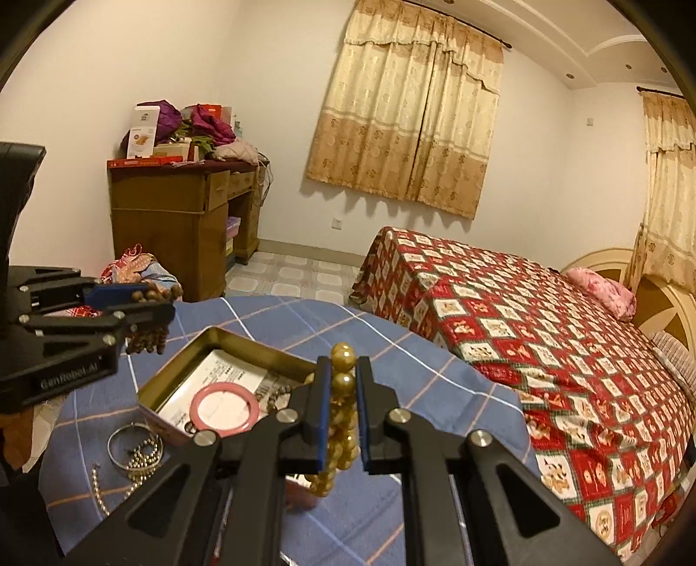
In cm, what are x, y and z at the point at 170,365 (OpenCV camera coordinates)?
(-18.8, 7.6, 24.7)

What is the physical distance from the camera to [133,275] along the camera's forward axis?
0.911 meters

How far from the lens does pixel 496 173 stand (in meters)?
1.990

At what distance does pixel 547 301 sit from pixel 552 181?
2.128 metres

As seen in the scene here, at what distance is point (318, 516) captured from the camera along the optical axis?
7.11 inches

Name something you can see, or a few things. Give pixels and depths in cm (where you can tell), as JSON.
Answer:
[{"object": "tabletop", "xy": [435, 383], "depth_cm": 36.3}, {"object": "golden bead bracelet", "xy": [342, 418]}]

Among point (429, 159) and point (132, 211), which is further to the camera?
point (429, 159)

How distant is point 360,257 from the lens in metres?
2.394

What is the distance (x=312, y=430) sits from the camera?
0.068 meters

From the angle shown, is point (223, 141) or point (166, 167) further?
point (223, 141)

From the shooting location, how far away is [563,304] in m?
0.930

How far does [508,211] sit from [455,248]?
1.524 m

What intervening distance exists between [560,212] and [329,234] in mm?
2421

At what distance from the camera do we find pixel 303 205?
2.179m

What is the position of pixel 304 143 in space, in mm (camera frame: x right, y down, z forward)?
(-290, -1253, 1917)

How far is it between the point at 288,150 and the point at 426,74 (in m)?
1.367

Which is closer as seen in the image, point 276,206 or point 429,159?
point 429,159

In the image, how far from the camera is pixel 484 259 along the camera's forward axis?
1.230 m
